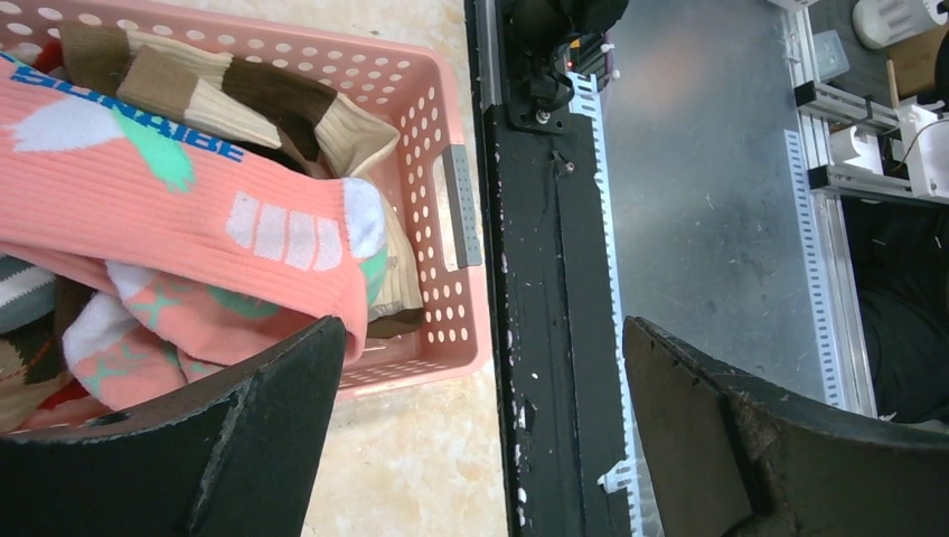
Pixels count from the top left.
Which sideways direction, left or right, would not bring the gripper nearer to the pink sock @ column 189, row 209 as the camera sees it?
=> right
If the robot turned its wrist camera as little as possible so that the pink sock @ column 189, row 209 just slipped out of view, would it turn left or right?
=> right
